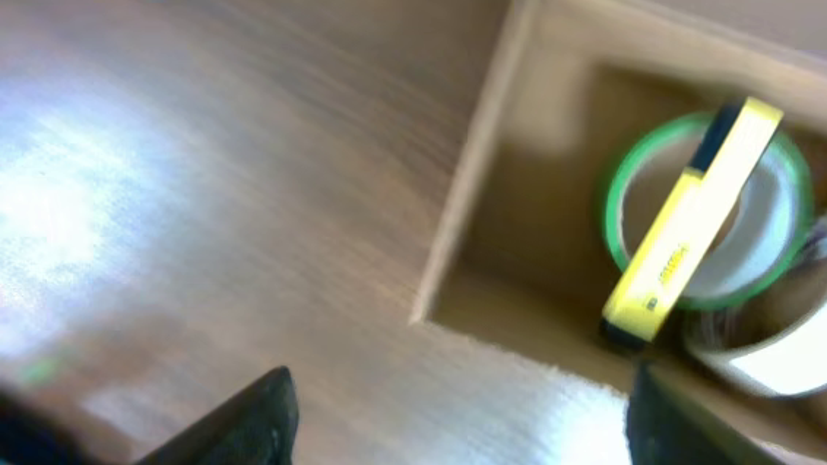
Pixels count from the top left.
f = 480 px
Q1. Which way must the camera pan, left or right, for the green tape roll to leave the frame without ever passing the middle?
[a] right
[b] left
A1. [b]

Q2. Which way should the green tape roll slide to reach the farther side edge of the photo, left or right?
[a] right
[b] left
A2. [b]

